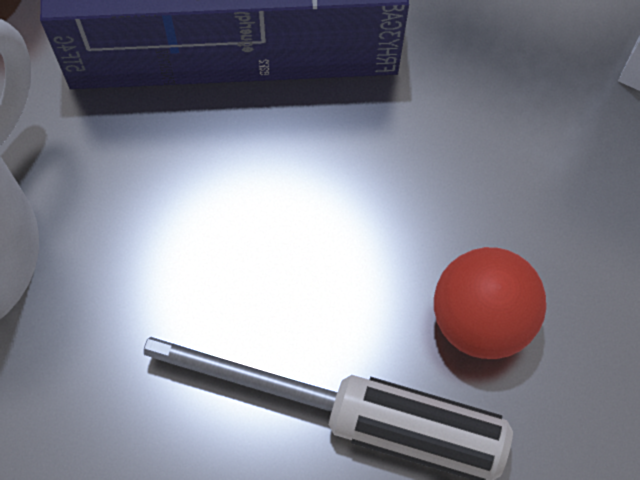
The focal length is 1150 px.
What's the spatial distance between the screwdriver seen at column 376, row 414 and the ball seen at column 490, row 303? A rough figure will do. Approximately 6 cm.
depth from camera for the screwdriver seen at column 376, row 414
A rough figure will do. Approximately 42 cm.
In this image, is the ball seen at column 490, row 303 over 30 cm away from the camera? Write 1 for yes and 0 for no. 1
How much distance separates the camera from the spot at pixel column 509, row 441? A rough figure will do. Approximately 42 cm.
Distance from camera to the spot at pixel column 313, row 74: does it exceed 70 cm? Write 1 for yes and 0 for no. 0
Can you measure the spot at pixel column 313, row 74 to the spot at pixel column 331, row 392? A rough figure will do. Approximately 14 cm.
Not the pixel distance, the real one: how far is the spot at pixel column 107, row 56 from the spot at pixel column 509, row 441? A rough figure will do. Approximately 22 cm.
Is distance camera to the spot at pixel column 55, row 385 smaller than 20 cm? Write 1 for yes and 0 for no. 0
